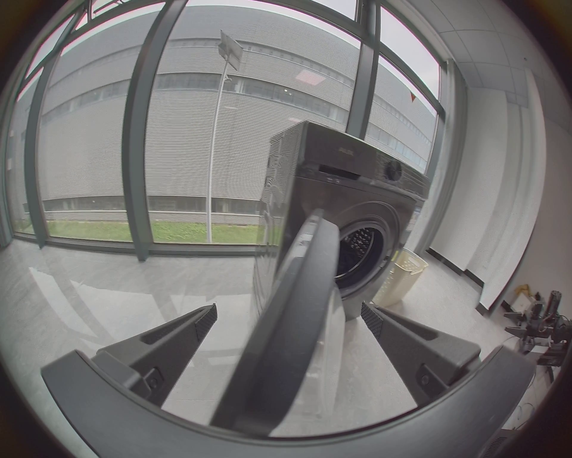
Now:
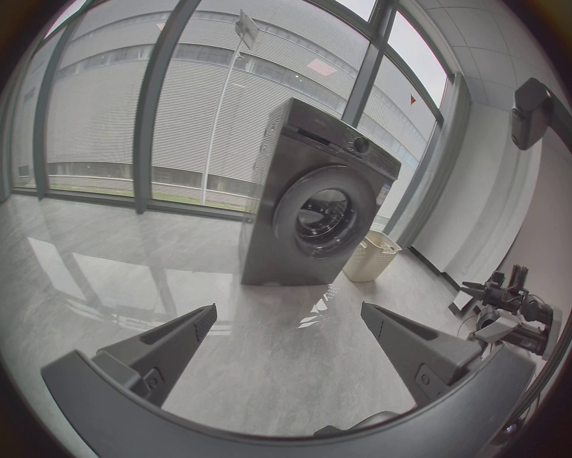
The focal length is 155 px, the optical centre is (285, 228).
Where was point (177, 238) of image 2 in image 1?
[185, 287]
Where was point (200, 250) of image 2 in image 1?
[212, 300]
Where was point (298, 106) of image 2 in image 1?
[316, 135]
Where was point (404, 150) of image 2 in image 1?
[410, 151]
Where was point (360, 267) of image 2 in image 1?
[388, 292]
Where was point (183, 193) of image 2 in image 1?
[186, 233]
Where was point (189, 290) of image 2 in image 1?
[207, 352]
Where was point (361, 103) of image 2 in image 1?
[365, 109]
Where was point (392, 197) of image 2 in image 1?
hidden
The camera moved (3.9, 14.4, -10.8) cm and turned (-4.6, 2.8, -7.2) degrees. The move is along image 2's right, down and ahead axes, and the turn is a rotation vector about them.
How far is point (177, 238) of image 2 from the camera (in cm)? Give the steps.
Match in image 1: (185, 287)
Lens distortion: too large to triangulate
Depth by eye: about 88.3 cm
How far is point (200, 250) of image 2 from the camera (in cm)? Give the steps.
Match in image 1: (212, 300)
Lens distortion: too large to triangulate
Depth by eye: about 86.9 cm
